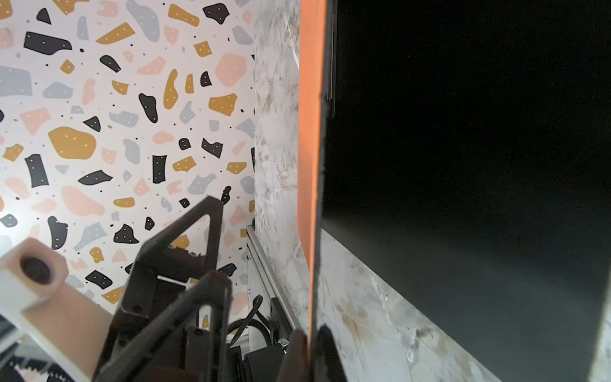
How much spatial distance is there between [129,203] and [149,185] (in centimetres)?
4.8

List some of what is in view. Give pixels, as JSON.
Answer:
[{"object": "black back panel", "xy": [494, 137]}]

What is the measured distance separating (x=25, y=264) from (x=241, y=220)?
500 mm

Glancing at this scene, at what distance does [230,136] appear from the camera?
61.1 cm

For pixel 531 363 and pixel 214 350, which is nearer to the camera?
pixel 531 363

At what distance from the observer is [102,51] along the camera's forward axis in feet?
1.62

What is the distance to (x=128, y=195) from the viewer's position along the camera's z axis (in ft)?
1.91

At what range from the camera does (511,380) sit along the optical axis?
0.14 m

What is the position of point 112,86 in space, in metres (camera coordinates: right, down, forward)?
(-0.329, -0.167, 0.515)

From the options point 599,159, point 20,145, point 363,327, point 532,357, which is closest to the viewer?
point 599,159

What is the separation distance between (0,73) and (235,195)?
41.1cm

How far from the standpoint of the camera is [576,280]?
0.365ft

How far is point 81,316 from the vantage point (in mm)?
199

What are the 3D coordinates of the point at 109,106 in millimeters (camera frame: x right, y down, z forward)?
(-337, -138, 523)

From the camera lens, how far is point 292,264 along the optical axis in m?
0.42

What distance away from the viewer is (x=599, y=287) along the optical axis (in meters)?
0.10

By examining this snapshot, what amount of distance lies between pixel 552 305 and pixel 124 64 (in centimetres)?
61.2

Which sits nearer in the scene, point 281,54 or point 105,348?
point 105,348
